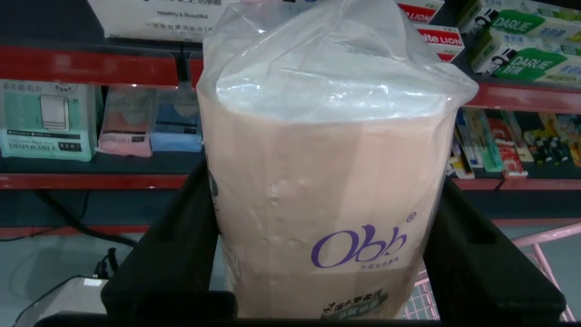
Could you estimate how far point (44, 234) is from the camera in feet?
3.34

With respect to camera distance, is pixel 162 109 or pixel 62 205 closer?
pixel 162 109

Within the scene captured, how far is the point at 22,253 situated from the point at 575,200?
2153 mm

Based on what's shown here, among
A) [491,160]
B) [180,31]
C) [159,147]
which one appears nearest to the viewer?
[180,31]

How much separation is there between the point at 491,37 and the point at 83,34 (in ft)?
1.72

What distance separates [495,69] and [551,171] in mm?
753

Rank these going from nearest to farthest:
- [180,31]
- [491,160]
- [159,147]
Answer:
[180,31]
[159,147]
[491,160]

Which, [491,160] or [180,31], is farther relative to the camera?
[491,160]

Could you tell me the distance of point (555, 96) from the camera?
47.5cm

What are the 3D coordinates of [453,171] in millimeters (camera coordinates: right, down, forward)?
(496, 16, 875)

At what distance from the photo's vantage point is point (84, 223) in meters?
1.02

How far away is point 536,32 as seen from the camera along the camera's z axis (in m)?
0.47

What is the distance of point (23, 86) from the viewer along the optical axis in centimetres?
64.5

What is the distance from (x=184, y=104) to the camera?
0.77m

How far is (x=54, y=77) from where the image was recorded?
1.183 feet

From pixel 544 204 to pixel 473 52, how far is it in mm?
1205

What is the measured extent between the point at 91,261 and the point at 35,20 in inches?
36.22

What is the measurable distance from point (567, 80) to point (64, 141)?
97.1cm

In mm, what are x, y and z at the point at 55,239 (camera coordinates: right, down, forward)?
(-778, 250, 1029)

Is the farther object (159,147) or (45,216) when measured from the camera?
(45,216)

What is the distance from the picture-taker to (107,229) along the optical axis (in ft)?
3.43

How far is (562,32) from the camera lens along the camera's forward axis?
48.2 cm

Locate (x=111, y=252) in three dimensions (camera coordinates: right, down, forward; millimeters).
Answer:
(-583, 290, 1014)
